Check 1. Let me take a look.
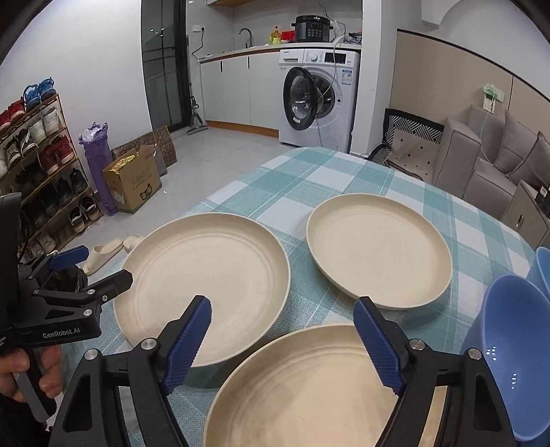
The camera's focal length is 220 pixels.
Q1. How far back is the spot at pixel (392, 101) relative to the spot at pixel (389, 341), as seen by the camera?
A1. 143.0 centimeters

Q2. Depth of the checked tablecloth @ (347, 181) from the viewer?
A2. 40.7 centimeters

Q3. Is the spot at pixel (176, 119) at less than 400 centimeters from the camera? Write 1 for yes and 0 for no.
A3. 1

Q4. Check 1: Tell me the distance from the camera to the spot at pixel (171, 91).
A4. 193.4 centimeters

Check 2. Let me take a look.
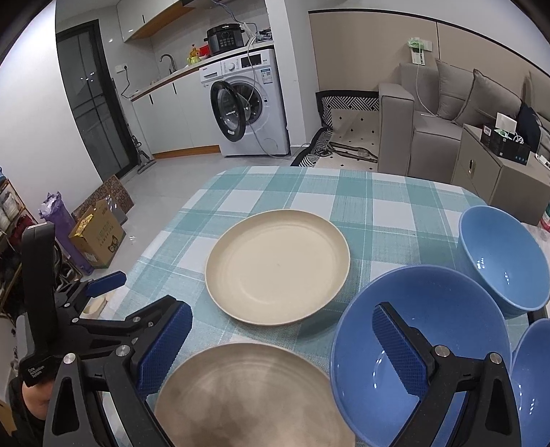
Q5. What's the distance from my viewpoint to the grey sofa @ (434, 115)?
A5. 115.2 centimeters

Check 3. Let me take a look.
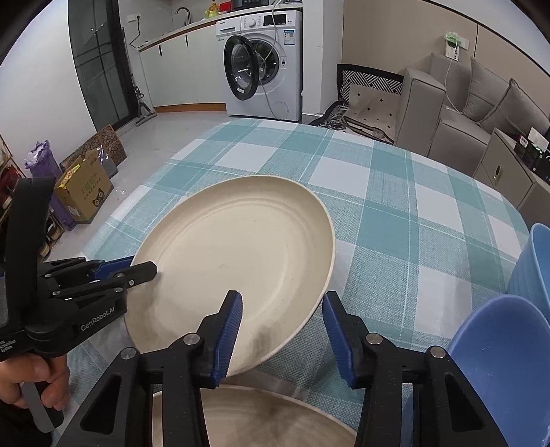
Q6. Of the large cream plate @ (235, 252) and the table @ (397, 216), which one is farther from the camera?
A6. The table

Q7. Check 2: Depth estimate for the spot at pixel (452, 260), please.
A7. 25.3 centimeters

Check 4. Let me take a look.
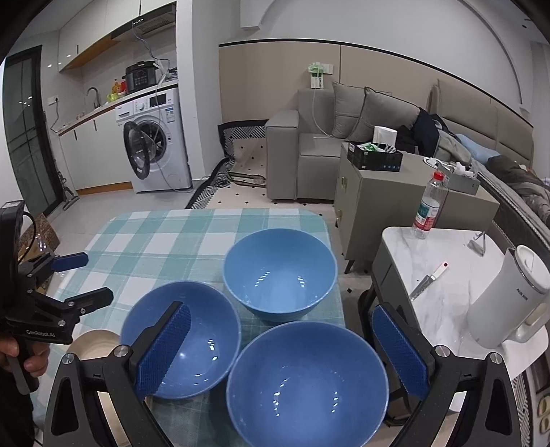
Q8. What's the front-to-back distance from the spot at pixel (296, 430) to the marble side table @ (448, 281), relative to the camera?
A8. 28.6 centimeters

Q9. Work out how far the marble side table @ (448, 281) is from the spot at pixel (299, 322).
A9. 51.1 centimeters

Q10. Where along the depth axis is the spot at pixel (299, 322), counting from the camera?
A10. 23.6 centimeters

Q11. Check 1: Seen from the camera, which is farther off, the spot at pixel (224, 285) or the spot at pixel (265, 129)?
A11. The spot at pixel (265, 129)

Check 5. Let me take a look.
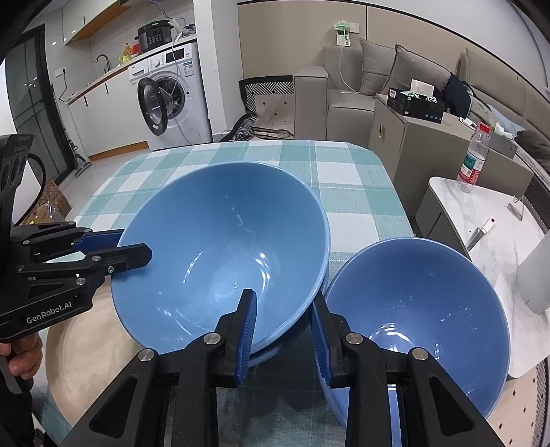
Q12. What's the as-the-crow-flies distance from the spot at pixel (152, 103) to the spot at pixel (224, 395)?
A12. 179.2 centimeters

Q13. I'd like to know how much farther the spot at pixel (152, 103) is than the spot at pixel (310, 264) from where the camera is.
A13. 115.4 centimeters

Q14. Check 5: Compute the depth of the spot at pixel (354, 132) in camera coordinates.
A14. 113.5 centimeters

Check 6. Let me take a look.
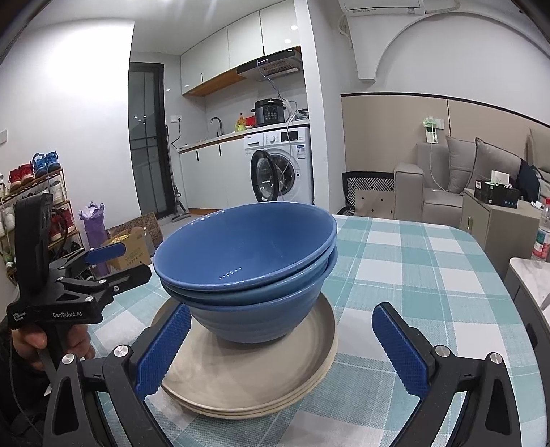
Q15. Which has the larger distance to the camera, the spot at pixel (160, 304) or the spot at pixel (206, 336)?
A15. The spot at pixel (160, 304)

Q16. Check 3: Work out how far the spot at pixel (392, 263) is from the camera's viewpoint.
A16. 19.7 centimeters

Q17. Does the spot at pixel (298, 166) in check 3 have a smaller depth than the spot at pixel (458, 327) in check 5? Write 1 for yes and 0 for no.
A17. 0

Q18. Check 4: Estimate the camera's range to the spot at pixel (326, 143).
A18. 143.6 centimeters

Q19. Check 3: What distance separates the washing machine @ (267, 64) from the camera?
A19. 117.7 centimeters

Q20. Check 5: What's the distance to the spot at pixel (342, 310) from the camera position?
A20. 14.3 centimeters

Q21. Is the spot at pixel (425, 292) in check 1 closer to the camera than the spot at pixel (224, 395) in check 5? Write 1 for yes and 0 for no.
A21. 0

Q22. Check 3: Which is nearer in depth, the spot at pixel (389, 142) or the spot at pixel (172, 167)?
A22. The spot at pixel (172, 167)

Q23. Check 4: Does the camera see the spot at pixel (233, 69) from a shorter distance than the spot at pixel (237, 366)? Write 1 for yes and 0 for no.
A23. 0

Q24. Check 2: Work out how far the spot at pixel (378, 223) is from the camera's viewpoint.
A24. 33.9 centimeters

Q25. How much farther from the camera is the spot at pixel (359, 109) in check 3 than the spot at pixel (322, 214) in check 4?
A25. 25.2 centimeters

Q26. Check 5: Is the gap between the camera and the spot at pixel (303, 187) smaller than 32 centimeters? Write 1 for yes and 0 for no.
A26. 1

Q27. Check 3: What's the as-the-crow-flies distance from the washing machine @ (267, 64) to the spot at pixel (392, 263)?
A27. 146.8 centimeters

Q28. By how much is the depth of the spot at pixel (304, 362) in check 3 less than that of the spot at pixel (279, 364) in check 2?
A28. 4.5 centimeters

